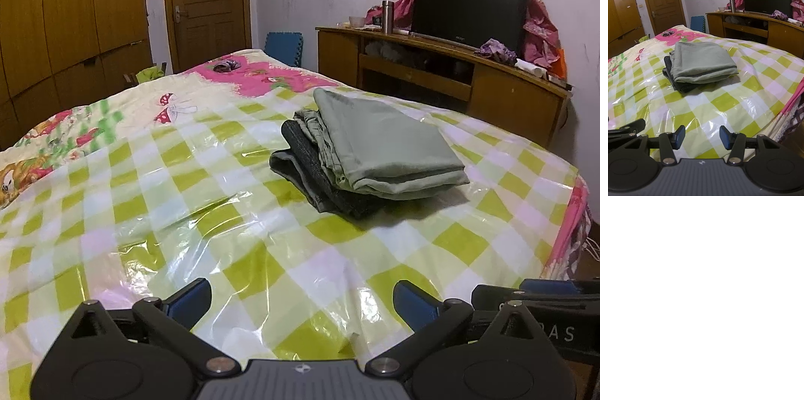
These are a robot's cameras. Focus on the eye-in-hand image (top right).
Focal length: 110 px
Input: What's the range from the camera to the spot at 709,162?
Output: 5.5cm
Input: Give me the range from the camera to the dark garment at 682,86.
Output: 32.4cm
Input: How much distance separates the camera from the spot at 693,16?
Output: 226.5cm
